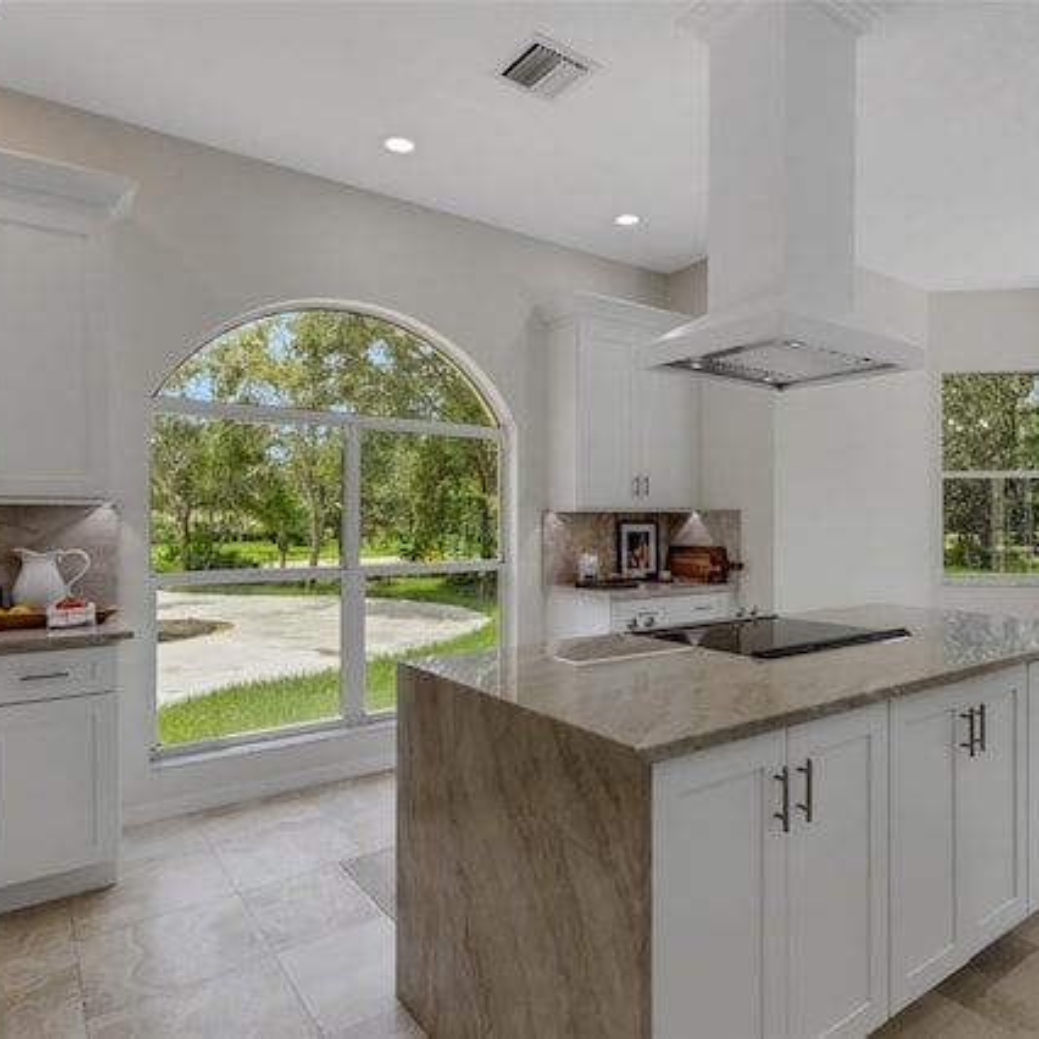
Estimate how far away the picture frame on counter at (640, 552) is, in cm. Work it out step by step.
Opposite edges: (637, 519), (637, 579)
Physical span ≈ 41.0 cm
Apparent span = 579 − 519 = 60 px
Focal length ≈ 740 px
Distance from the camera = focal length × physical span / apparent span = 740 × 41.0 / 60 = 505.7 cm
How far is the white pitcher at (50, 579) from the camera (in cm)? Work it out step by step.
Opposite edges: (19, 568), (89, 568)
Physical span ≈ 27.7 cm
Apparent span = 89 − 19 = 70 px
Distance from the camera = focal length × physical span / apparent span = 740 × 27.7 / 70 = 292.8 cm
